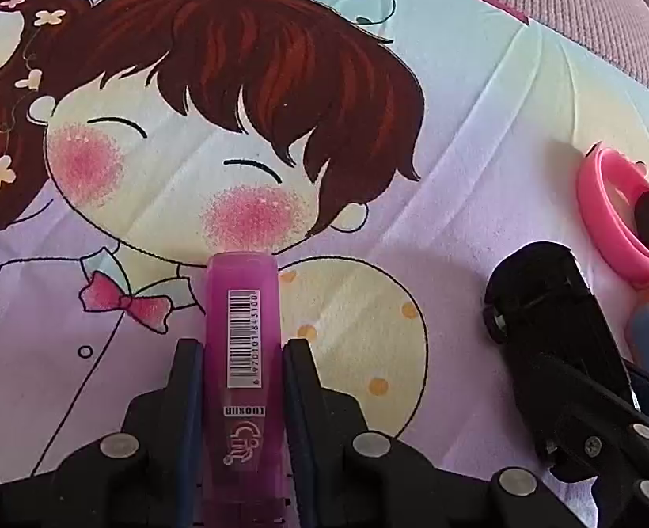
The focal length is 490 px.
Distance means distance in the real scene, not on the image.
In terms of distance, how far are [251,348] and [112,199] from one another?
0.061 m

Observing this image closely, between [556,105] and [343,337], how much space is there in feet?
0.555

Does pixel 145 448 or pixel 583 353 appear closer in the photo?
pixel 145 448

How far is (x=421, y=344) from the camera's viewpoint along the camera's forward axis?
14.0 cm

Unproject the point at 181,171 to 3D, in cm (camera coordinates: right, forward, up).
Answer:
(-4.3, 14.2, 2.8)

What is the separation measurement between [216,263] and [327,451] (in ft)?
0.204

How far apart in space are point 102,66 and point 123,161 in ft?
0.145

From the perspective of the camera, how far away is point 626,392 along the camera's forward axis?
0.116 m

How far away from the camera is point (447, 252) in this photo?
0.155 meters

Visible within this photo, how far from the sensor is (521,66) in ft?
0.737

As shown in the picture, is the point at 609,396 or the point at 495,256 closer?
the point at 609,396

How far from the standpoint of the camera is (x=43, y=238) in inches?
4.79

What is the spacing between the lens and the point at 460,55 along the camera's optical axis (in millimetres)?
211

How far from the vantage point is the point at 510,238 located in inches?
6.48

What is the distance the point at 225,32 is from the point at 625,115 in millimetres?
228

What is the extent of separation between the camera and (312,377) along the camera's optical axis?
10.4 cm

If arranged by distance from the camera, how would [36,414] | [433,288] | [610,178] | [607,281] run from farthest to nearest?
[610,178], [607,281], [433,288], [36,414]

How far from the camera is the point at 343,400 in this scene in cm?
9.9

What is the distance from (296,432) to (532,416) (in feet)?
0.251

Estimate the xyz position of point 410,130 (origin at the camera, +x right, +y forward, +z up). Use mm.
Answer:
(33, 174, 49)

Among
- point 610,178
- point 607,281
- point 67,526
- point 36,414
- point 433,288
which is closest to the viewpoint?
point 67,526

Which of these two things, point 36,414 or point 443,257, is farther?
point 443,257

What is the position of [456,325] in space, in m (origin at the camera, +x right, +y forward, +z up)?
(0.041, 0.145, -0.019)
